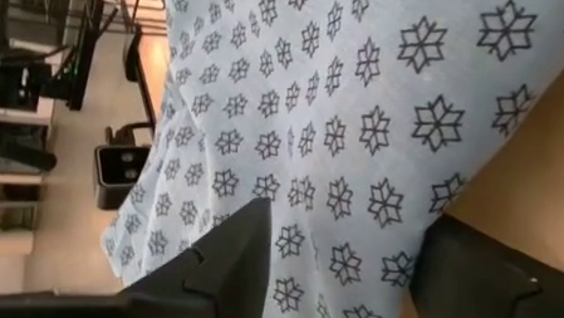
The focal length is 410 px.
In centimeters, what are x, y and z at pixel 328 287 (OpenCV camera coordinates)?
(1.2, 3.3, 10.7)

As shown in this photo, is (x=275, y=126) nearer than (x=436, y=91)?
No

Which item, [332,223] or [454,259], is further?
[332,223]

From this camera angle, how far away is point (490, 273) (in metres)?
0.065

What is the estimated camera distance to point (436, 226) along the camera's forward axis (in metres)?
0.085

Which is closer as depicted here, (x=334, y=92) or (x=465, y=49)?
(x=465, y=49)

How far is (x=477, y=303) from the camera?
67 mm

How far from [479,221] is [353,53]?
0.171 feet

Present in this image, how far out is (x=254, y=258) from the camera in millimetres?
82

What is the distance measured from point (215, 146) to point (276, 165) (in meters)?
0.036

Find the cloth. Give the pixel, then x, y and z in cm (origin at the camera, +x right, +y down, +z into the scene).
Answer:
(304,103), at (0.7, -1.7, 12.3)

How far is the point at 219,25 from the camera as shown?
17.2 cm

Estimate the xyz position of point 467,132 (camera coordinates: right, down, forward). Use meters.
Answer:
(0.039, -0.006, 0.083)

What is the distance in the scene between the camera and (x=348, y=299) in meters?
0.103

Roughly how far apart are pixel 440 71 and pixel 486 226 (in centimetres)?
4.1

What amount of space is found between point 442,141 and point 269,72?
0.077 metres

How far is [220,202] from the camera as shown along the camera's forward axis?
0.153 metres

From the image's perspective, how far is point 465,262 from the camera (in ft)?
0.232
